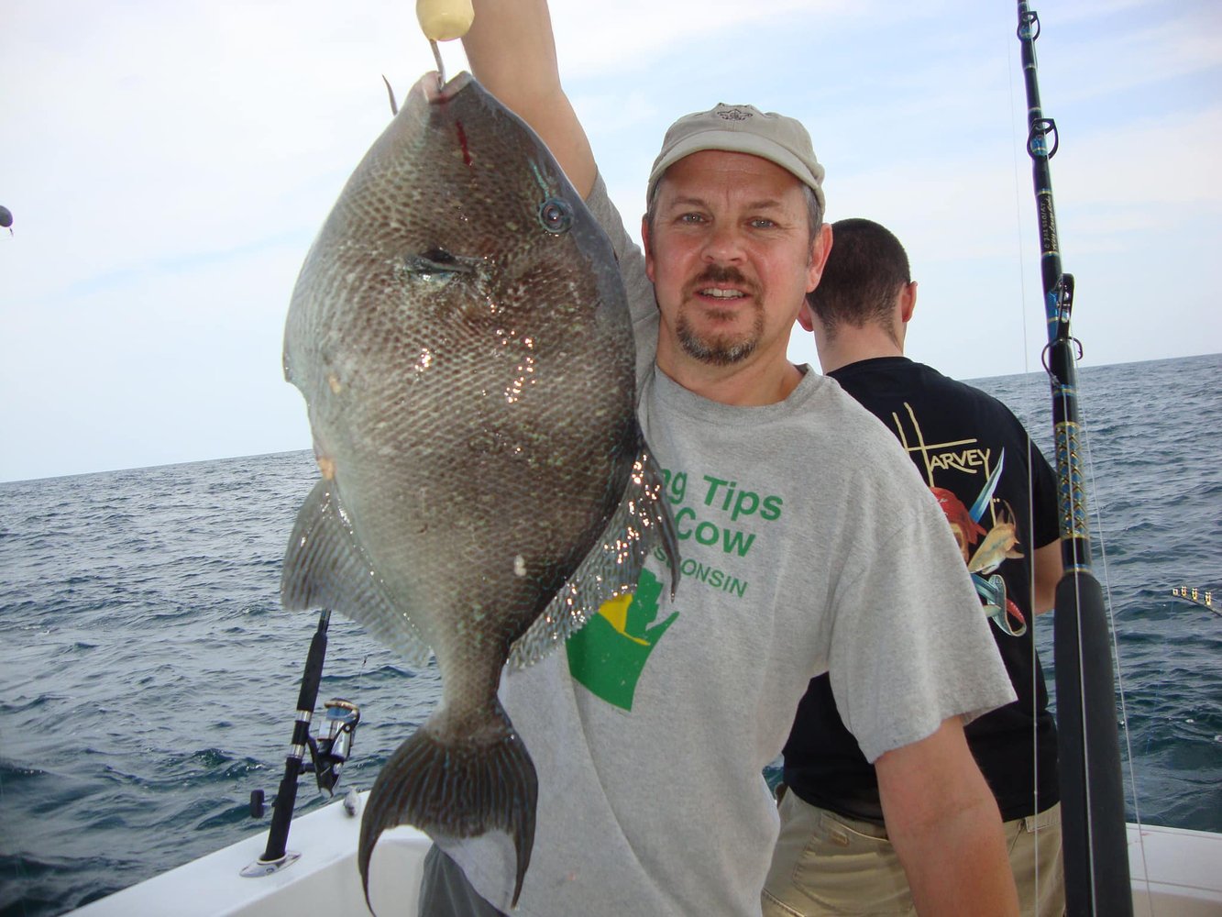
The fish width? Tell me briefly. Maybe 0.25 metres.
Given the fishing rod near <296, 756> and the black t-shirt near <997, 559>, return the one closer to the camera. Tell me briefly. The black t-shirt is nearer the lens.
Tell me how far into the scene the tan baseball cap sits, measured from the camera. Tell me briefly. Roughly 1.05 metres from the viewpoint.
